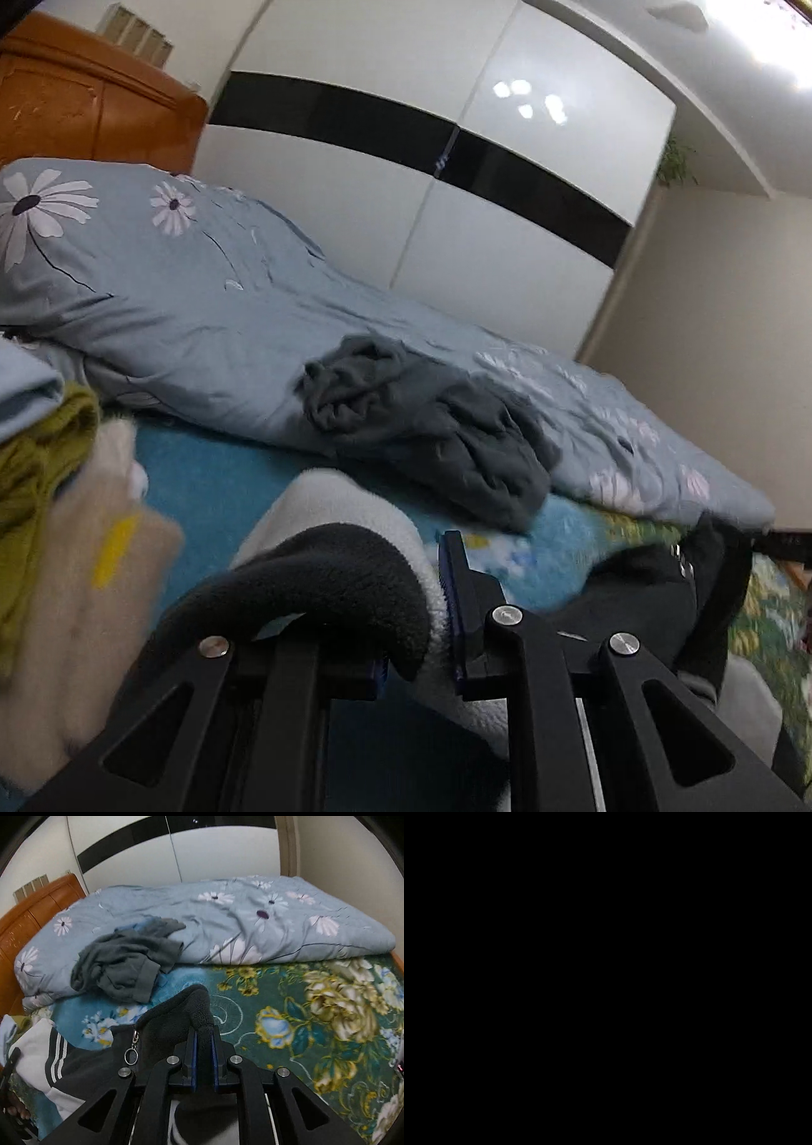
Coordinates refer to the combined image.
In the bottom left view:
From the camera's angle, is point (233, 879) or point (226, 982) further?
point (233, 879)

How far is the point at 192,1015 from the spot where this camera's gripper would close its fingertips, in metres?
0.018

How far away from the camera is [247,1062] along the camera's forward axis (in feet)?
0.245

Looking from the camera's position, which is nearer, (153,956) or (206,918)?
(153,956)

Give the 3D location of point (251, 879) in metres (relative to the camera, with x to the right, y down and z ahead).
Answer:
(0.337, -0.742, 0.811)

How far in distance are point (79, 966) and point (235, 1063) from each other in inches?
18.28

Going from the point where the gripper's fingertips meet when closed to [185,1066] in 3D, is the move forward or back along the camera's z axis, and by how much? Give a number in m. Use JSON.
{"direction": "back", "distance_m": 0.055}

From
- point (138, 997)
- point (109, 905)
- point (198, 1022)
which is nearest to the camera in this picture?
point (198, 1022)

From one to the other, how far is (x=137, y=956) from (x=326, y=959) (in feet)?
1.606

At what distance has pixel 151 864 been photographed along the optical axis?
3.504 ft

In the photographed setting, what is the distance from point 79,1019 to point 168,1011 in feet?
1.347

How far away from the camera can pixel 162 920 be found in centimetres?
40.5

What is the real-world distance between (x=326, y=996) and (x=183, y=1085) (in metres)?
0.342

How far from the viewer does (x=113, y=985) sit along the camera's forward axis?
32.7cm

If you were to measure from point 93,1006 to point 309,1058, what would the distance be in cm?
54.9

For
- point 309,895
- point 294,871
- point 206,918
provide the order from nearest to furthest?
point 206,918 < point 309,895 < point 294,871

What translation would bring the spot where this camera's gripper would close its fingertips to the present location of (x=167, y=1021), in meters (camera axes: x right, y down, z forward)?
(-0.033, -0.009, 0.009)

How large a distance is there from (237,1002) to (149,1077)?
10.14 inches

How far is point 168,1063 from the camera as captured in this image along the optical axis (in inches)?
2.98

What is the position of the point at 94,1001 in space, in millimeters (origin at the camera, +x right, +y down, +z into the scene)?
(-329, 35, 397)

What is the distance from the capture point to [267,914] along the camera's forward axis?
39.5 cm

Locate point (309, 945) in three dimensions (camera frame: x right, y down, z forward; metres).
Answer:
(0.269, -0.111, 0.307)

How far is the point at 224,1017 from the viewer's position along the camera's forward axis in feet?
0.941

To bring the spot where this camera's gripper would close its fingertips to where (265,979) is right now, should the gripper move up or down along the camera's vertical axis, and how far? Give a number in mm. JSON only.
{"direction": "up", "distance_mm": 60}

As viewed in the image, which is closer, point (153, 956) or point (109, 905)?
point (153, 956)

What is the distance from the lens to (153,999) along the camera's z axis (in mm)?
353

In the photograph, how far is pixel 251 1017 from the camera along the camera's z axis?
0.275 m
